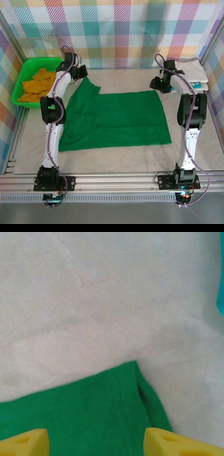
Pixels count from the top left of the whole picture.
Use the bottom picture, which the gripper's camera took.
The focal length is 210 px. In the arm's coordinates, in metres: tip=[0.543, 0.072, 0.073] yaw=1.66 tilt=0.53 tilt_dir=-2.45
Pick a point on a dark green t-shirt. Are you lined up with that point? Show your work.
Dark green t-shirt: pixel (84, 418)
Going straight down, the gripper lands at: (119, 409)
Error right in the picture: about -0.026 m
Error up in the picture: about -0.009 m
Picture right, in the arm's axes = (cos(yaw), sin(yaw)) = (cos(1.66), sin(1.66)) = (-0.089, 0.996)
Picture up, in the arm's axes = (-sin(yaw), cos(yaw)) = (-0.996, -0.089)
Move = error right * picture right + error up * picture up = -0.026 * (-0.089, 0.996) + (-0.009) * (-0.996, -0.089) = (0.011, -0.025) m
New position = tip + move = (0.543, 0.072) + (0.011, -0.025) = (0.554, 0.047) m
Length of the move = sqrt(0.011^2 + (-0.025)^2) = 0.027 m
Lined up (within 0.02 m)? 0.027 >= 0.02, so no
